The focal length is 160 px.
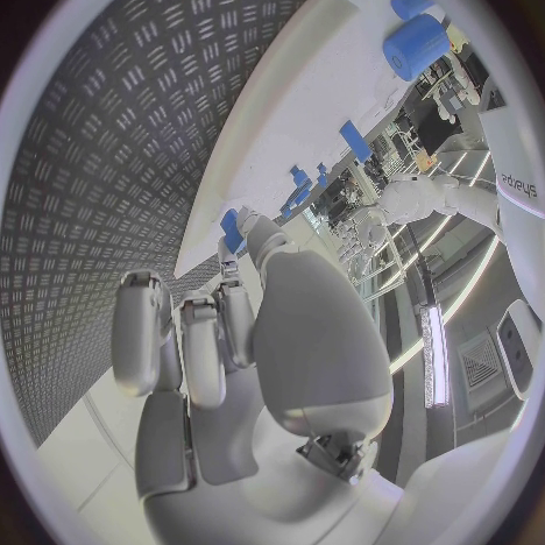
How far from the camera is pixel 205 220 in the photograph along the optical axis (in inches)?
4.75

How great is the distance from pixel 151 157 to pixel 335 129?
6.05 inches

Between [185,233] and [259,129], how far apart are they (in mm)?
90

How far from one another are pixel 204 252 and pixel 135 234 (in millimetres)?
100

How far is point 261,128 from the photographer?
6.4cm

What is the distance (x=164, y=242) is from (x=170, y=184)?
0.05m

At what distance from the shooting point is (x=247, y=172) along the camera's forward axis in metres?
0.09

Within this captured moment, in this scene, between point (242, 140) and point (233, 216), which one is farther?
point (233, 216)

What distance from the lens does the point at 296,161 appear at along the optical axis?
12.8 centimetres

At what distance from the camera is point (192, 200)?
0.321 ft

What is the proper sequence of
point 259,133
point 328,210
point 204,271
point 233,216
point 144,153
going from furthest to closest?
point 328,210 → point 204,271 → point 233,216 → point 259,133 → point 144,153

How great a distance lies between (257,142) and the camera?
0.235 ft

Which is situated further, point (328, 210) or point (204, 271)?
point (328, 210)

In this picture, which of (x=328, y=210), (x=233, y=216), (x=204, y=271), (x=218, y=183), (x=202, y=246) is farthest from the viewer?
(x=328, y=210)

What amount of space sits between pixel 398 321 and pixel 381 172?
2.25 metres

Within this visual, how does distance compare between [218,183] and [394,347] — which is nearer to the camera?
[218,183]

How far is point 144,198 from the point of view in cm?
6.3

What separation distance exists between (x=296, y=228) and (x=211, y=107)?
135.6 cm

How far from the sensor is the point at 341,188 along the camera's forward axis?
63.53 inches

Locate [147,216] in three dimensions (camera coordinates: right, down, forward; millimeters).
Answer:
(-73, -27, 72)

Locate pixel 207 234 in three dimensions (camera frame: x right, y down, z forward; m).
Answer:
(-0.063, -0.030, 0.144)

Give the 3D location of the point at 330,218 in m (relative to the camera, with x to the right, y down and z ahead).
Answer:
(0.734, -0.551, 1.877)

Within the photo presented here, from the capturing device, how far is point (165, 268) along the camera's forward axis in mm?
135
